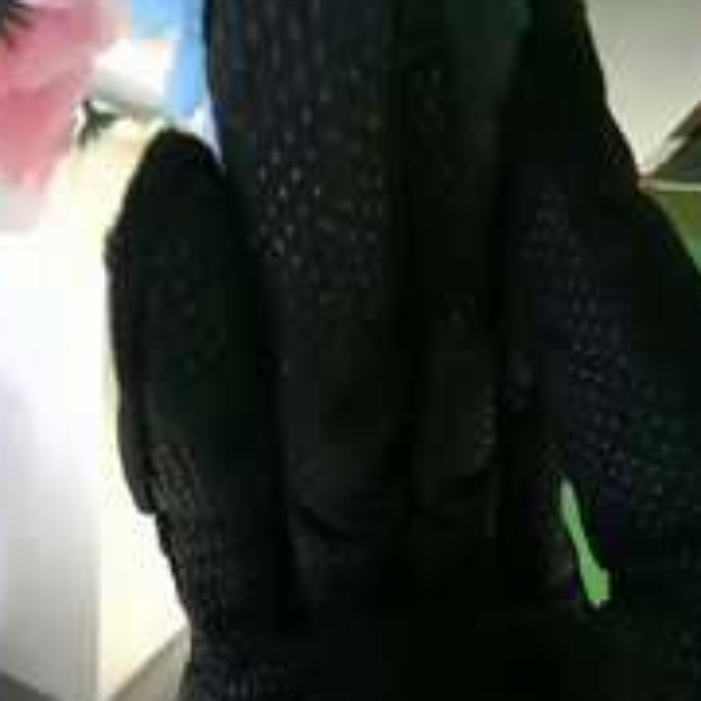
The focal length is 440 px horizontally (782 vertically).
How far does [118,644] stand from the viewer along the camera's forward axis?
3.00 m

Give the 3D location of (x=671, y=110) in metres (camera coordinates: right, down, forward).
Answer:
(0.102, -0.043, 0.131)

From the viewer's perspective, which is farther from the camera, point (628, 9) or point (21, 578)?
point (21, 578)

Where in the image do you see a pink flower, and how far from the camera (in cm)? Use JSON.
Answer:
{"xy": [29, 87], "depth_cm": 11.2}

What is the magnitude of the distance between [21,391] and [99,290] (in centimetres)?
64.3

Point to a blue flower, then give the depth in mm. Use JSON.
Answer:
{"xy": [165, 1], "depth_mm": 91}

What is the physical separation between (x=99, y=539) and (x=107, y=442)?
0.35 metres

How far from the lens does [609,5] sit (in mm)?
96

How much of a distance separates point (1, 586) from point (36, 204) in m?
1.41

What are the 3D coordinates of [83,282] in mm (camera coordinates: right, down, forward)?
(-1618, -234, 2805)

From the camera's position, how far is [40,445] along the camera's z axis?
9.480 feet

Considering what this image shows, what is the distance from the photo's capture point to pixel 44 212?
2.82 metres

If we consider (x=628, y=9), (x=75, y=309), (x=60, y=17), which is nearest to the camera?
(x=628, y=9)

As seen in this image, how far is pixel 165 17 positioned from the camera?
0.304 feet

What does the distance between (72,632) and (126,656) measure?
1.115ft

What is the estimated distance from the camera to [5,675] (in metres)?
2.98

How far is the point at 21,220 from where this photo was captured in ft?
8.54

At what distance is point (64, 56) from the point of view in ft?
0.38
